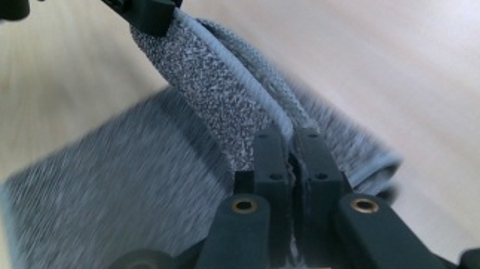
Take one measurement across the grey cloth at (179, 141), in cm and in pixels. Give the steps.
Real size ≈ 20.2 cm
Edges: (2, 211), (306, 91)
Size in the image = √((306 − 2)² + (211 − 91)²) = 327 px
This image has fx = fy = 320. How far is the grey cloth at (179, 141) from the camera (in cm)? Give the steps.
Distance = focal length × real size ÷ size in the image = 320 × 20.2 ÷ 327 = 19.8 cm
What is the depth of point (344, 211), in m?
0.067
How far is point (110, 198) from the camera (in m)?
0.186
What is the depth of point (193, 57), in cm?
15.5
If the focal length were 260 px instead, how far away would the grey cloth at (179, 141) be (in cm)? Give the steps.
Distance = focal length × real size ÷ size in the image = 260 × 20.2 ÷ 327 = 16.1 cm
